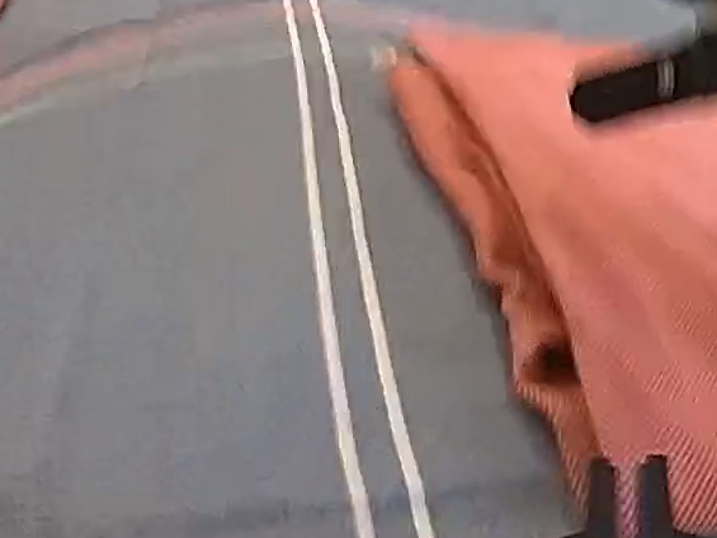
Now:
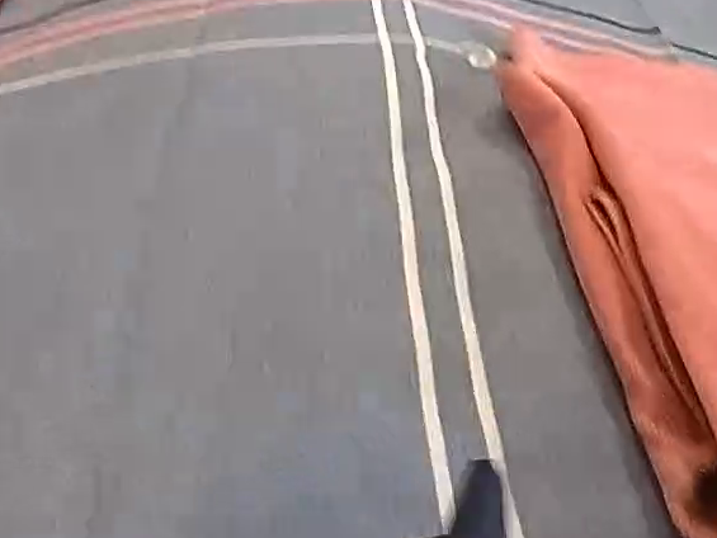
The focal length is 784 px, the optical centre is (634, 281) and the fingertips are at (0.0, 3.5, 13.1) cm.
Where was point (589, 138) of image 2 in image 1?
[468, 108]
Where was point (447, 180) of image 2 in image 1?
[348, 150]
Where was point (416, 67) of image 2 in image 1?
[325, 71]
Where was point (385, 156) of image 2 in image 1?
[297, 143]
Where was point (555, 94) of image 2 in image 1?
[440, 77]
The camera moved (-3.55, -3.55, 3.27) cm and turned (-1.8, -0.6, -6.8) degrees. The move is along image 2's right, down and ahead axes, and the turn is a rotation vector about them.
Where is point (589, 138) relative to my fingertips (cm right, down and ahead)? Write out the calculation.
Match in image 1: (468, 108)
Lens distortion: small
Without the rotation = (468, 108) rotated by (1.8, 0.6, 6.8) degrees = (498, 64)
Shift in x = 498 − 589 = -91 px
Pixels from centre = 498 − 634 = -136 px
Depth = (focal length × move right − pixels from centre × move ahead) / shift = (784 × (-3.55) − (-136) × 3.27) / (-91) = (-2783.2 − (-444.72)) / (-91) = -2338.48 / (-91) = 25.7 cm
Right of the camera = (x − centre x) × depth / focal length = (589 − 634) × 25.7 / 784 = -1.5 cm
Down from the camera = (y − centre y) × depth / focal length = (138 − 281) × 25.7 / 784 = -4.7 cm
From the fingertips = (right, down, depth) − fingertips = (-1.5, -4.7, 25.7) − (0.0, 3.5, 13.1) = (-1.5, -8.2, 12.6) cm
Between the fingers? no
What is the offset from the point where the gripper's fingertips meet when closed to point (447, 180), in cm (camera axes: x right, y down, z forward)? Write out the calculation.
Match in image 1: (348, 150)
Lens distortion: too large to triangulate
Estimated depth ≈ 22.7 cm
Right of the camera = (x − centre x) × depth / focal length = (447 − 634) × 22.7 / 784 = -5.4 cm
Down from the camera = (y − centre y) × depth / focal length = (180 − 281) × 22.7 / 784 = -2.9 cm
From the fingertips = (right, down, depth) − fingertips = (-5.4, -2.9, 22.7) − (0.0, 3.5, 13.1) = (-5.4, -6.4, 9.6) cm
Between the fingers? no
